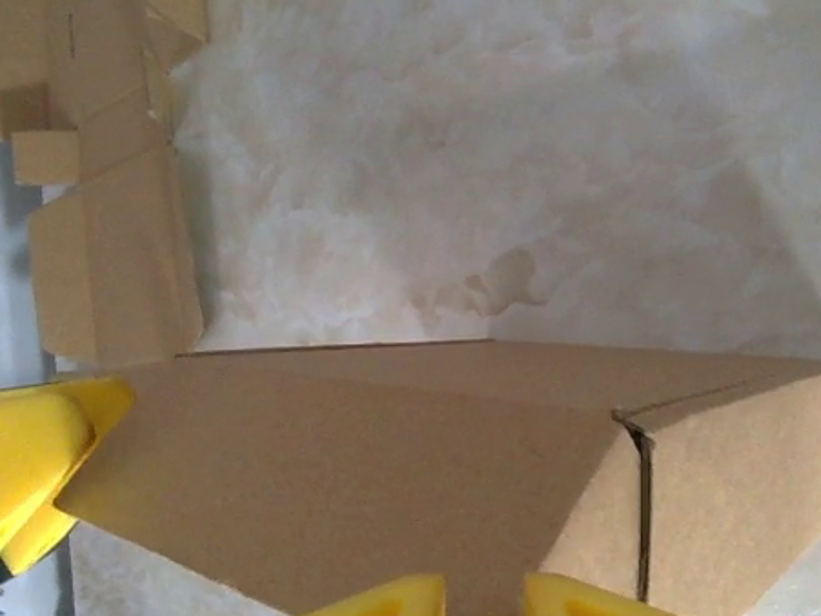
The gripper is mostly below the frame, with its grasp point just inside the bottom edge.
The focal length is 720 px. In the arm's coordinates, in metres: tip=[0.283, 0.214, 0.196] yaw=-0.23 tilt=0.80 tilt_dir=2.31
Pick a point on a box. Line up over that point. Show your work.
Box: at (355, 460)
Where the gripper would land: (636, 534)
Offset right in the image ≈ -0.053 m
Offset up in the image ≈ 0.009 m
Image right, in the arm's axes = (cos(yaw), sin(yaw)) = (cos(-0.23), sin(-0.23)) = (0.974, -0.228)
Image up, in the arm's axes = (-sin(yaw), cos(yaw)) = (0.228, 0.974)
Move = offset right × image right + offset up × image up = -0.053 × (0.974, -0.228) + 0.009 × (0.228, 0.974) = (-0.050, 0.021) m
Goal = tip + move = (0.283, 0.214) + (-0.050, 0.021) = (0.233, 0.235) m
Length of the move = √((-0.050)² + 0.021²) = 0.054 m
Lined up already (within 0.02 m)? 0.054 ≥ 0.02, so no
